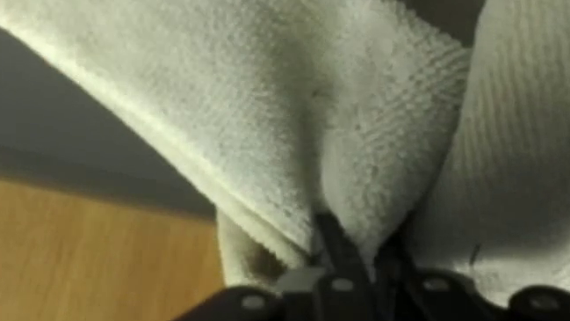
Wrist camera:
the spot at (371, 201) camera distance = 6.0 inches
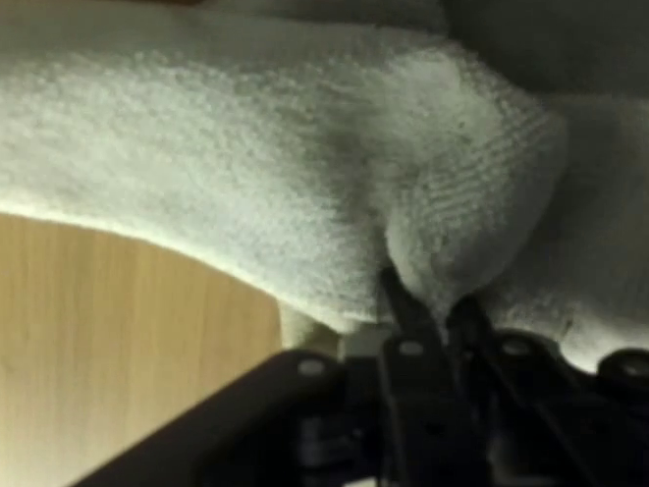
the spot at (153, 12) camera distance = 5.8 inches
